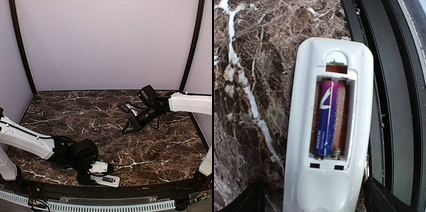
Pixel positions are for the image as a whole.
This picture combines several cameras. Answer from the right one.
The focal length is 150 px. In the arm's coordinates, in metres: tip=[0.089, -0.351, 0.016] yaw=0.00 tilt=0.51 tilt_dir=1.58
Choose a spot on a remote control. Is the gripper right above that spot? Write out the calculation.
Remote control: pixel (306, 110)
Going straight down, the gripper lands at: (315, 186)
Gap right in the image ≈ -0.004 m
Gap up in the image ≈ 0.051 m
Image right, in the arm's axes = (cos(yaw), sin(yaw)) = (cos(0.00), sin(0.00)) = (1.000, 0.000)
Image up, in the arm's axes = (-sin(yaw), cos(yaw)) = (0.000, 1.000)
Move = gap right * image right + gap up * image up = -0.004 * (1.000, 0.000) + 0.051 * (0.000, 1.000) = (-0.004, 0.051) m
Goal = tip + move = (0.089, -0.351) + (-0.004, 0.051) = (0.085, -0.300) m
Length of the move = sqrt((-0.004)^2 + 0.051^2) = 0.051 m
Lined up (within 0.02 m)? 0.051 >= 0.02, so no
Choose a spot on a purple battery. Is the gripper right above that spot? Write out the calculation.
Purple battery: pixel (326, 115)
Going straight down, the gripper lands at: (315, 186)
Gap right in the image ≈ 0.007 m
Gap up in the image ≈ 0.049 m
Image right, in the arm's axes = (cos(yaw), sin(yaw)) = (cos(0.00), sin(0.00)) = (1.000, 0.000)
Image up, in the arm's axes = (-sin(yaw), cos(yaw)) = (0.000, 1.000)
Move = gap right * image right + gap up * image up = 0.007 * (1.000, 0.000) + 0.049 * (0.000, 1.000) = (0.007, 0.049) m
Goal = tip + move = (0.089, -0.351) + (0.007, 0.049) = (0.096, -0.302) m
Length of the move = sqrt(0.007^2 + 0.049^2) = 0.049 m
Lined up (within 0.02 m)? 0.049 >= 0.02, so no
